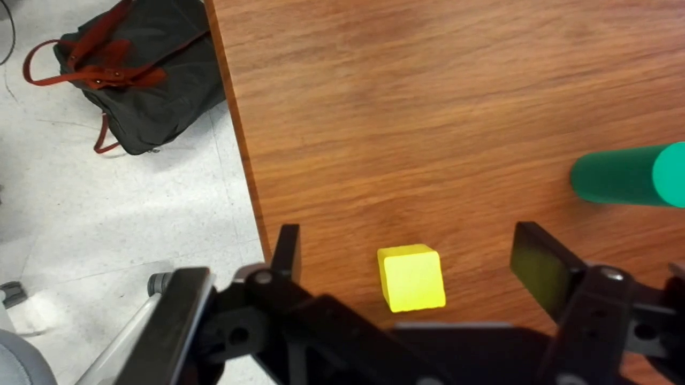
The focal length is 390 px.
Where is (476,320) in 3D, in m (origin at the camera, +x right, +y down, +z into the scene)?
(0.084, 0.080, 0.243)

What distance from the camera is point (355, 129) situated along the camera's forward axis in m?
0.24

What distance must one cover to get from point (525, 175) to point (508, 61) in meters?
0.07

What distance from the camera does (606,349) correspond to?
81 millimetres

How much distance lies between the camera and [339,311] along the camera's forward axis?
9.2 centimetres

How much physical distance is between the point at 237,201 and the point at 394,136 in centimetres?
82.5

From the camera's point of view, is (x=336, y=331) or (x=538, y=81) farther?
(x=538, y=81)

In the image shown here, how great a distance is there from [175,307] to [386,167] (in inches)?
6.45

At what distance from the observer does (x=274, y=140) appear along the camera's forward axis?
24.0cm

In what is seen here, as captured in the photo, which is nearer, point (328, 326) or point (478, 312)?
point (328, 326)

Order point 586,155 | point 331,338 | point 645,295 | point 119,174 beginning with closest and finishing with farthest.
point 331,338 < point 645,295 < point 586,155 < point 119,174

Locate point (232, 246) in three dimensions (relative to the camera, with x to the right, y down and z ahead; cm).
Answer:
(-28.1, 13.9, 101.0)

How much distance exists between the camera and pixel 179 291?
0.341 ft

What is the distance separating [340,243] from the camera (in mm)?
242

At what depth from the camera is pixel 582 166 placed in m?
0.23

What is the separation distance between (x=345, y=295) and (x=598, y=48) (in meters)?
0.22

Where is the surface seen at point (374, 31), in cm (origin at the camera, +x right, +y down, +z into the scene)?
(2.0, -9.8, 23.9)

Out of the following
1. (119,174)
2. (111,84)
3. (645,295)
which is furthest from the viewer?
(119,174)

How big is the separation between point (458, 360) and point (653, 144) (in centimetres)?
23.6

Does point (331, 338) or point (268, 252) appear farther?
point (268, 252)

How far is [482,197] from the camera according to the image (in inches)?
9.51

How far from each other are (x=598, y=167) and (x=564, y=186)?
0.085 ft

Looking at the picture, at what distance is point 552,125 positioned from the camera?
24.0 centimetres
